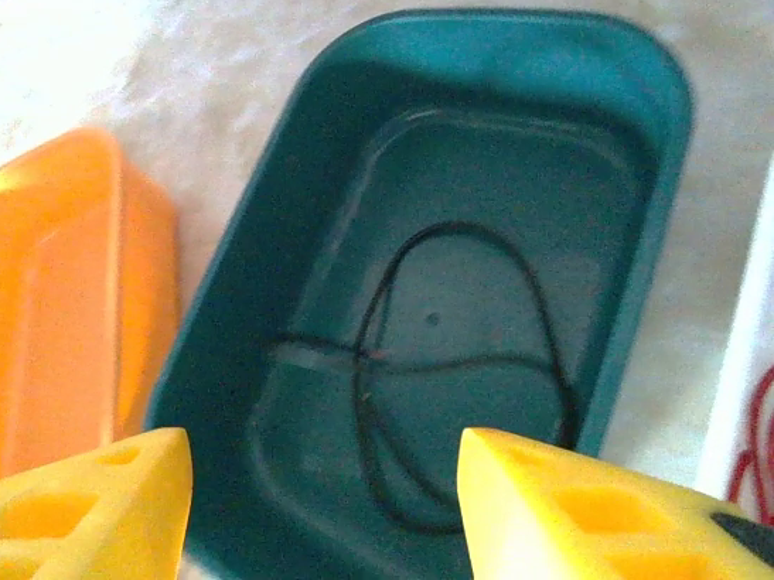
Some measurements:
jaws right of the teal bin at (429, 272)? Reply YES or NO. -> NO.
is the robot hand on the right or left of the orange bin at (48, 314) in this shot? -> Right.
